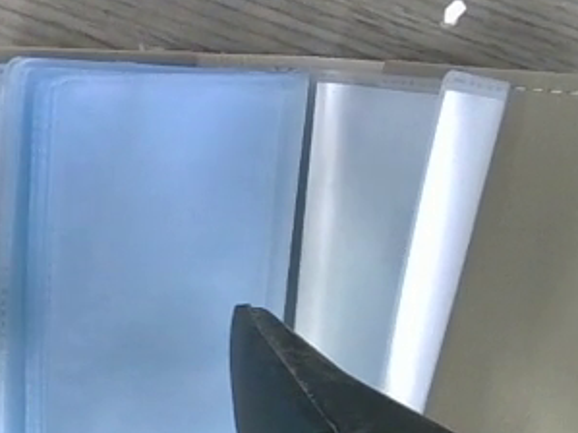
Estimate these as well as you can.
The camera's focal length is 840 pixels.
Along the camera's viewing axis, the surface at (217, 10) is 0.177 m out.
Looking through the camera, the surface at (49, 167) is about 0.136 m away.
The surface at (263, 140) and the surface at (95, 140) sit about 0.035 m from each other.
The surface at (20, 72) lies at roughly 0.133 m from the camera.
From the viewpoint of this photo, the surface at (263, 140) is 0.162 m away.
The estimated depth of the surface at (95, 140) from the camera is 0.140 m.
